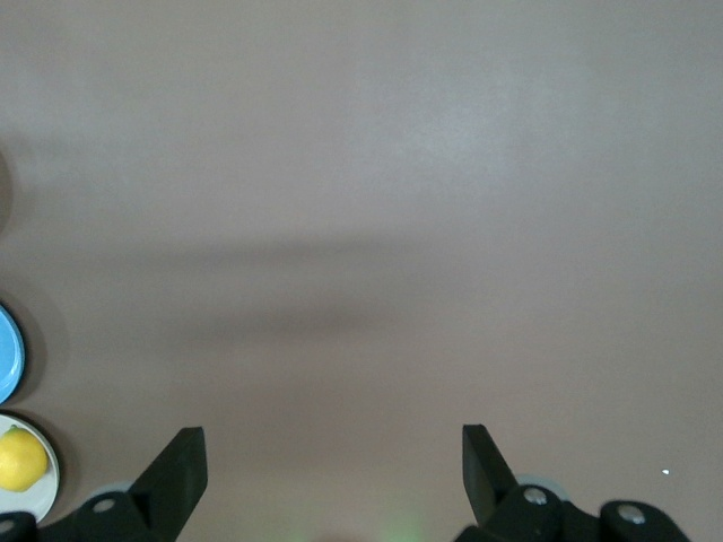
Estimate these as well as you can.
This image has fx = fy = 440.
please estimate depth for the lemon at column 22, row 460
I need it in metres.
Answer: 0.603m
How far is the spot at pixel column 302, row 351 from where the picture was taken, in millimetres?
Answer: 606mm
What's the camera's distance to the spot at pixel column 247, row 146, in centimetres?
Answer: 55.4cm
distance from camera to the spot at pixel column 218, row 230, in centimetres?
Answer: 57.8cm
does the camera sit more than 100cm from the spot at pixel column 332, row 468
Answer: no
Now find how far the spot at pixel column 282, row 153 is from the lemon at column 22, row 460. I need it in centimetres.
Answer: 55.8cm
